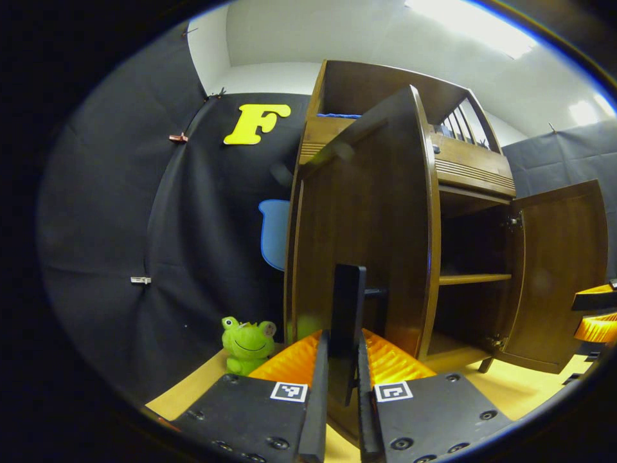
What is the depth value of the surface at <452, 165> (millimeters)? approx. 357 mm
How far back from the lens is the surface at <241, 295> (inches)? approx. 29.8 in
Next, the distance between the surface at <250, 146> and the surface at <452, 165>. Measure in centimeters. approx. 79.5 cm
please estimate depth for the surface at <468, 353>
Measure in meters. approx. 0.352 m
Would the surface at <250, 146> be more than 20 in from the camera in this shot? yes
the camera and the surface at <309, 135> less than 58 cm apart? yes
